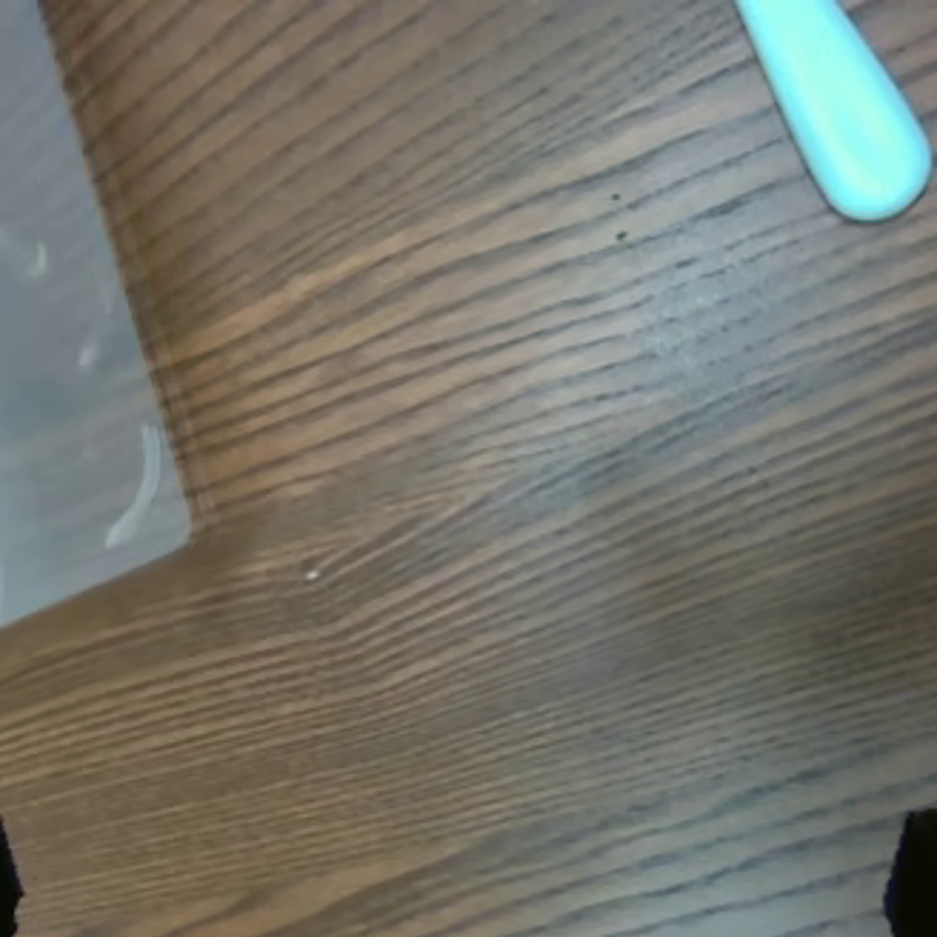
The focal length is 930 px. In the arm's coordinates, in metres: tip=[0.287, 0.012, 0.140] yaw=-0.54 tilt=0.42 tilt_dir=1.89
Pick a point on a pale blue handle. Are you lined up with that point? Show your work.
Pale blue handle: at (852, 118)
Spot straight below the gripper: (632, 561)
Error right in the picture ~ 0.045 m
Error up in the picture ~ 0.102 m
Picture right, in the arm's axes = (cos(yaw), sin(yaw)) = (cos(-0.54), sin(-0.54)) = (0.858, -0.514)
Picture up, in the arm's axes = (-sin(yaw), cos(yaw)) = (0.514, 0.858)
Move = error right * picture right + error up * picture up = 0.045 * (0.858, -0.514) + 0.102 * (0.514, 0.858) = (0.091, 0.064) m
New position = tip + move = (0.287, 0.012) + (0.091, 0.064) = (0.378, 0.076) m
Distance to move = sqrt(0.091**2 + 0.064**2) = 0.111 m
Lined up (within 0.02 m)? 0.111 >= 0.02, so no
